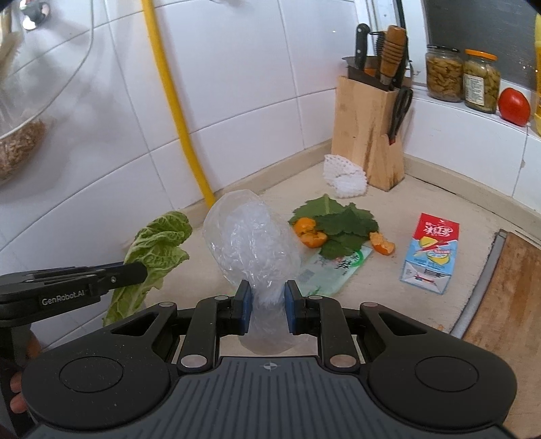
<question>how far away is pixel (325, 219) from the camera in this shot</question>
<answer>Roughly 0.39 m</answer>
<question>how far away is pixel (148, 274) from the camera in this shot</question>
<answer>Roughly 0.22 m</answer>
<question>how far away is pixel (422, 309) from the camera in this shot</question>
<answer>Roughly 0.25 m</answer>
<question>how far away is pixel (351, 78) from the camera in this shot</question>
<answer>Roughly 0.38 m</answer>
